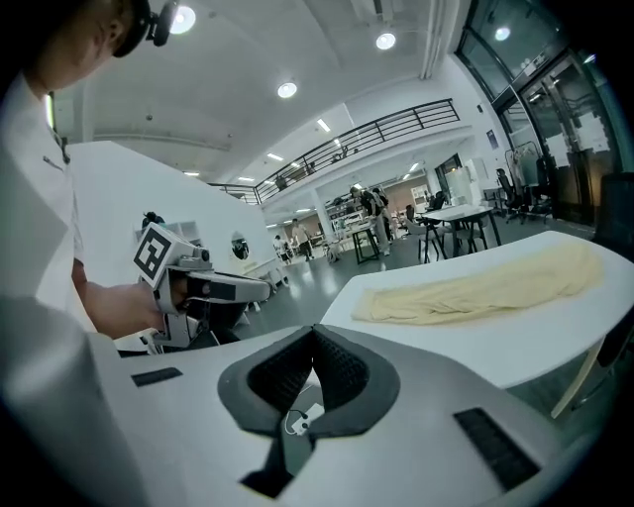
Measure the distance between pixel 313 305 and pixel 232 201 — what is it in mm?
2842

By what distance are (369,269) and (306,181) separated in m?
3.600

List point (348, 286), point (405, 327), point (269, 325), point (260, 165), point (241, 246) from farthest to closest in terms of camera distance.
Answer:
point (260, 165)
point (241, 246)
point (269, 325)
point (348, 286)
point (405, 327)

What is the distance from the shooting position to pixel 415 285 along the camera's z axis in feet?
1.612

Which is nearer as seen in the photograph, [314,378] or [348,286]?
[314,378]

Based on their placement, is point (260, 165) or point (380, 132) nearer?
point (380, 132)

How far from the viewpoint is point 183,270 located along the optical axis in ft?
0.481

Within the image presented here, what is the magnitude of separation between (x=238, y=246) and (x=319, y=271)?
2077mm

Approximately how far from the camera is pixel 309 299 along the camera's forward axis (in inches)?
98.69

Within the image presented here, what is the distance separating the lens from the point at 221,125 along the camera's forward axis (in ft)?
13.484

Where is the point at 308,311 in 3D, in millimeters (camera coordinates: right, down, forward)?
(-76, 922, 2146)

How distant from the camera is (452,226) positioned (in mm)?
1279

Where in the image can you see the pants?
[485,281]

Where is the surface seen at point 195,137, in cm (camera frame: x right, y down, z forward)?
(-459.4, -439.4, 409.7)

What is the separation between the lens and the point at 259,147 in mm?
5764

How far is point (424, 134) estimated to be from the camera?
3.046 meters

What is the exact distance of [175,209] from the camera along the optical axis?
73.08 inches

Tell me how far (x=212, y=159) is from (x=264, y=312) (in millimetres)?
7402
